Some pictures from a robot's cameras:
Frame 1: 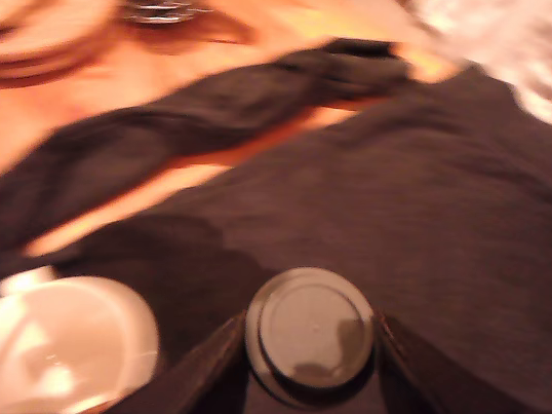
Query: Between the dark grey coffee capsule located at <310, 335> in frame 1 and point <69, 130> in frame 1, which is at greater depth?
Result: point <69, 130> in frame 1
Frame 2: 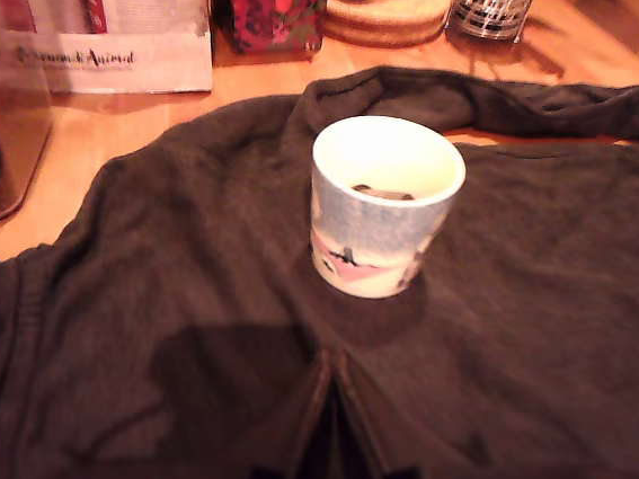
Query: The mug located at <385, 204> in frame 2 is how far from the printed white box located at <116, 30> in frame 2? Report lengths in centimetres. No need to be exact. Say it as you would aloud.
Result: twenty-nine centimetres
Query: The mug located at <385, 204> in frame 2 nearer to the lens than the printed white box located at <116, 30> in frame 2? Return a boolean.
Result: true
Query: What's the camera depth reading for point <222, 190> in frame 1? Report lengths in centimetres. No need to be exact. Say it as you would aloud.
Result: thirty-six centimetres
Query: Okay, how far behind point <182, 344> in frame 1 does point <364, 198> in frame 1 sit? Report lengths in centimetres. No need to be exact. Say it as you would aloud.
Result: seven centimetres
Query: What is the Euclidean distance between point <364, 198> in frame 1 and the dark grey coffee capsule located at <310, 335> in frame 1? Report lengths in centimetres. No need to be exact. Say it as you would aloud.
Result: twenty-five centimetres
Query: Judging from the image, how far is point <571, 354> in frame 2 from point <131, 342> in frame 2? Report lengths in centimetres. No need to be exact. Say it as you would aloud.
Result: twenty-four centimetres
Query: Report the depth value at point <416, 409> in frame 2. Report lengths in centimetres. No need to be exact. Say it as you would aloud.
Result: twenty-five centimetres
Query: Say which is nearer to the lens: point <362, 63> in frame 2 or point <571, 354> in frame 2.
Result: point <571, 354> in frame 2
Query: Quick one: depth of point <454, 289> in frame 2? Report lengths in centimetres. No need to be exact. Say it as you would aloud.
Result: thirty-two centimetres
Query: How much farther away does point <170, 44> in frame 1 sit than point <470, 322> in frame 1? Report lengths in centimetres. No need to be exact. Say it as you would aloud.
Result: twenty centimetres
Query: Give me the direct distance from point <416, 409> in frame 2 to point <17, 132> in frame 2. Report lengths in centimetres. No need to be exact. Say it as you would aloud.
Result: twenty-nine centimetres
